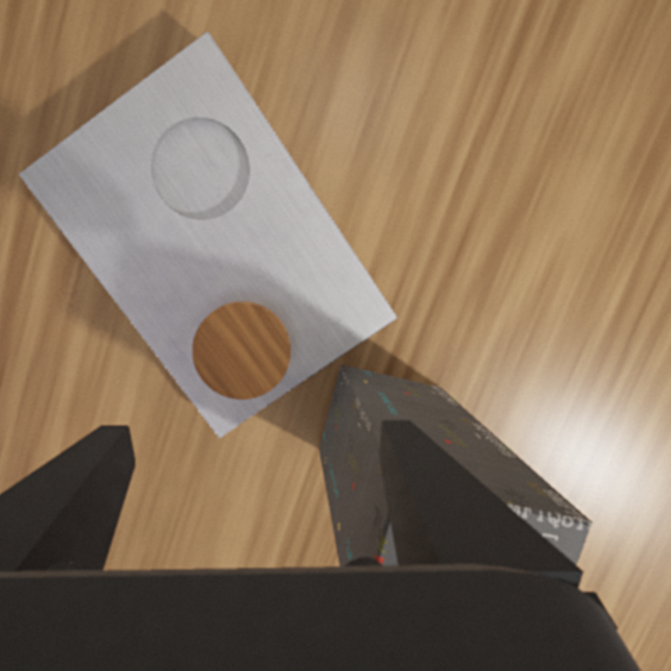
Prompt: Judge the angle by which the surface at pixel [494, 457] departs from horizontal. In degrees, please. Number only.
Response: 90

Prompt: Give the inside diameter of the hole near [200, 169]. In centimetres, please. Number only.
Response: 3.7

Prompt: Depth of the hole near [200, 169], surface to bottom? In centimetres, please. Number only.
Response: 0.5

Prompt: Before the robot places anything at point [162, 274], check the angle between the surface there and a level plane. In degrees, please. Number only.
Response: 0

